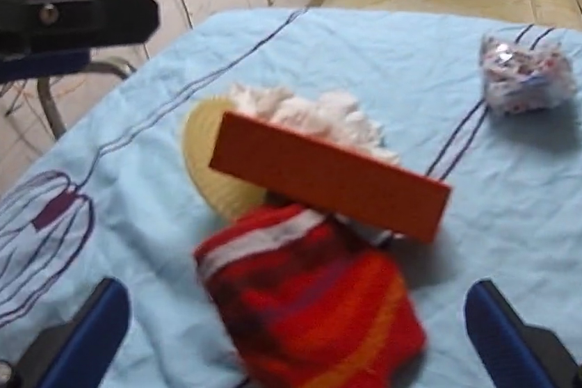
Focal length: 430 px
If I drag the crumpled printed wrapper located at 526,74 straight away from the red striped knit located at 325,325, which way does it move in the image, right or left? right
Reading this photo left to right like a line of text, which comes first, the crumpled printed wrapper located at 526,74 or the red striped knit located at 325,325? the red striped knit
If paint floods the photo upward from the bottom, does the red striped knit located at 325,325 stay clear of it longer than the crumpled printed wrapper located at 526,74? no
